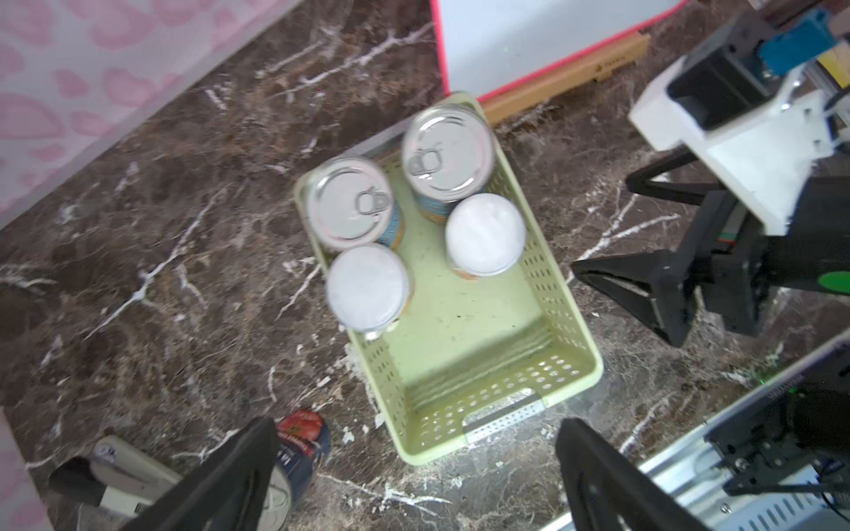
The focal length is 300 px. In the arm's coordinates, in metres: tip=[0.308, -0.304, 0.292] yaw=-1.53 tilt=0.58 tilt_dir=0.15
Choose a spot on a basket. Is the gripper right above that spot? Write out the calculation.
Basket: at (488, 352)
Where the gripper would land: (431, 332)
Gap right in the image ~ 0.070 m
Gap up in the image ~ -0.023 m
Image right, in the arm's axes = (cos(yaw), sin(yaw)) = (cos(-1.53), sin(-1.53)) = (0.041, -0.999)
Image up, in the arm's axes = (-sin(yaw), cos(yaw)) = (0.999, 0.041)
Move = gap right * image right + gap up * image up = 0.070 * (0.041, -0.999) + (-0.023) * (0.999, 0.041) = (-0.020, -0.071) m
Goal = tip + move = (0.308, -0.304) + (-0.020, -0.071) = (0.288, -0.375) m
Length of the move = sqrt((-0.020)**2 + (-0.071)**2) = 0.074 m
Lined up (within 0.02 m)? 0.074 >= 0.02, so no
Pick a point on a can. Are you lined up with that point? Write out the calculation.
Can: at (446, 142)
Where the gripper would land: (431, 332)
Gap right in the image ~ 0.018 m
Gap up in the image ~ 0.170 m
Image right, in the arm's axes = (cos(yaw), sin(yaw)) = (cos(-1.53), sin(-1.53)) = (0.041, -0.999)
Image up, in the arm's axes = (-sin(yaw), cos(yaw)) = (0.999, 0.041)
Move = gap right * image right + gap up * image up = 0.018 * (0.041, -0.999) + 0.170 * (0.999, 0.041) = (0.171, -0.011) m
Goal = tip + move = (0.308, -0.304) + (0.171, -0.011) = (0.479, -0.315) m
Length of the move = sqrt(0.171**2 + (-0.011)**2) = 0.171 m
Lined up (within 0.02 m)? 0.171 >= 0.02, so no
